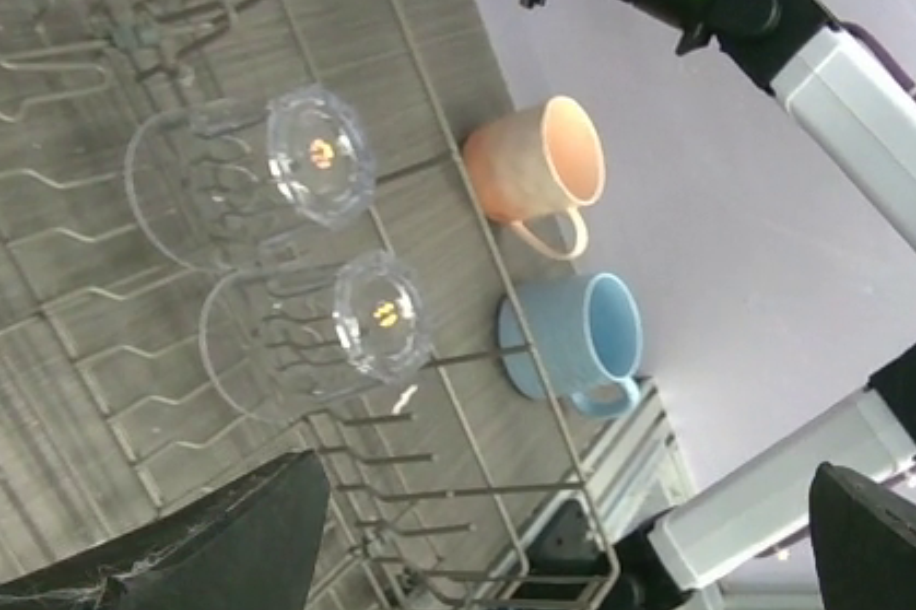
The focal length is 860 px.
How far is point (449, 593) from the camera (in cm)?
62.5
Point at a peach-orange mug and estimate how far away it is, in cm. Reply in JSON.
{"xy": [538, 169], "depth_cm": 66.3}
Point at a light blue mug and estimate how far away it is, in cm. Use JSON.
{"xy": [573, 335], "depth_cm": 68.0}
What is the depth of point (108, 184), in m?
0.447
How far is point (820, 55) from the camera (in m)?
0.501
